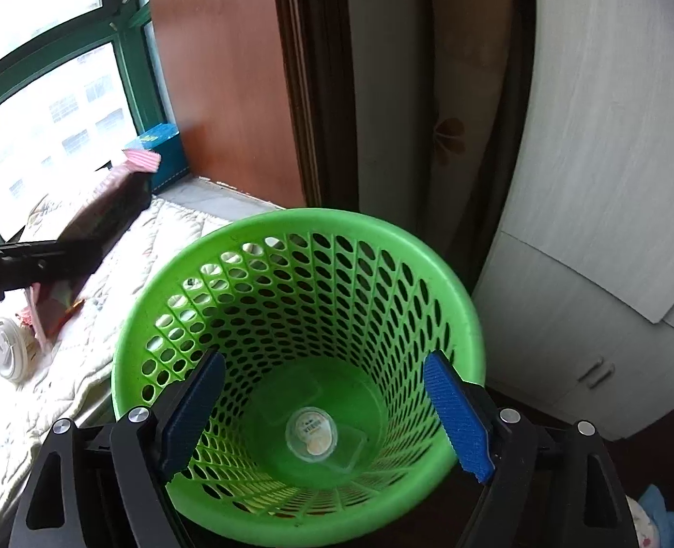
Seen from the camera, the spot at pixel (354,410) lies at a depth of 0.363 m.
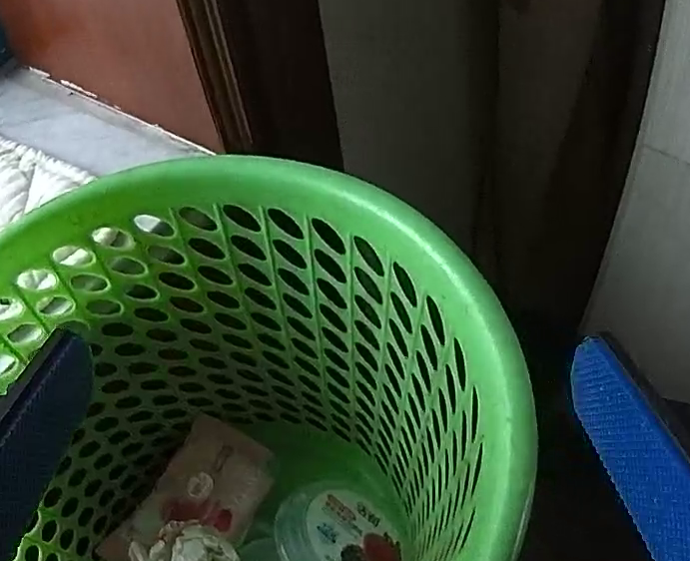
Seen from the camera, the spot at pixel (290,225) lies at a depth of 0.299 m.
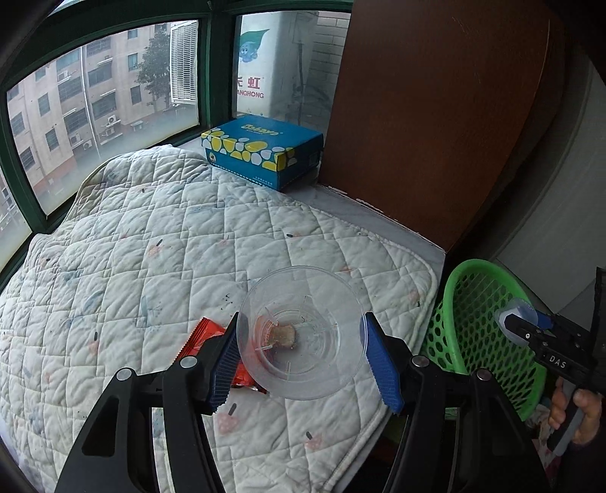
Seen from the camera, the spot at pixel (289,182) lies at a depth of 0.443 m.
